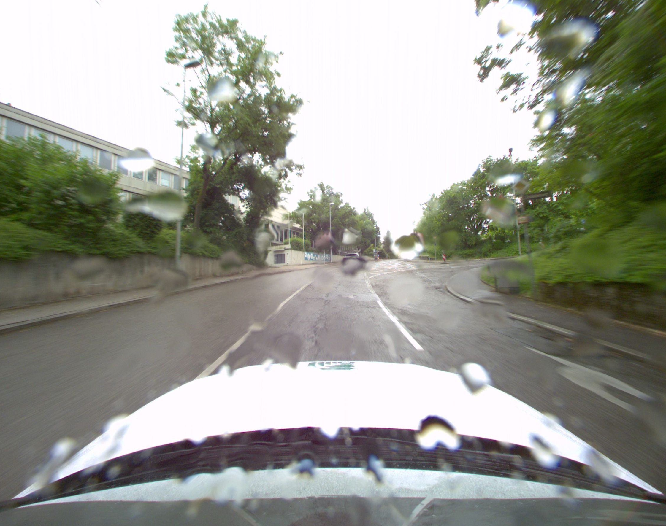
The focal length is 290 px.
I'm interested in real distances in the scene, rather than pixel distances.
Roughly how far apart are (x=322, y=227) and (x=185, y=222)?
3525cm

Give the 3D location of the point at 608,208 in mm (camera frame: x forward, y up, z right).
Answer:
(11620, 2159, 10919)

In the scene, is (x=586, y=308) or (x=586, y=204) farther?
(x=586, y=204)

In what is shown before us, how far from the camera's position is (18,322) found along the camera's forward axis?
581cm

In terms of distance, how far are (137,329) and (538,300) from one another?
10286 mm

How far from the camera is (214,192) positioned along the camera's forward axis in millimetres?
24810

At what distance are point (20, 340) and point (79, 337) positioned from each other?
88 centimetres

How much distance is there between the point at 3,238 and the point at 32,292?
5.14 ft

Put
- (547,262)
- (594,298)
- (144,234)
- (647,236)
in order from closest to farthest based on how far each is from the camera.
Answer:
(594,298), (647,236), (547,262), (144,234)

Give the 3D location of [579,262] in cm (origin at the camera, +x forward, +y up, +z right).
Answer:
(772, 4, 647)

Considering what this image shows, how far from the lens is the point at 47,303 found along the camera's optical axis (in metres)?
8.21

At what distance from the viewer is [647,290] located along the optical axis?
222 inches

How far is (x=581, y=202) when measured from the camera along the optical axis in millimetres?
10900

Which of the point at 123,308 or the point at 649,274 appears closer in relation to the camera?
the point at 649,274

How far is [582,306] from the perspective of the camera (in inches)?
280

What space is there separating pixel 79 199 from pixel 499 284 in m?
15.2

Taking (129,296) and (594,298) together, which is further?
(129,296)

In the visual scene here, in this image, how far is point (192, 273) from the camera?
53.2 ft

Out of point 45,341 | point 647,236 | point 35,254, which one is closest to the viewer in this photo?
point 45,341

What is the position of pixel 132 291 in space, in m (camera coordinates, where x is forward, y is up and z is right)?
(11.23, -1.09, -7.94)

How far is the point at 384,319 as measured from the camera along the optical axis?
7.12 m

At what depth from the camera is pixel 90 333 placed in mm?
5486

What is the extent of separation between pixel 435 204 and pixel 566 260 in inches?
2258
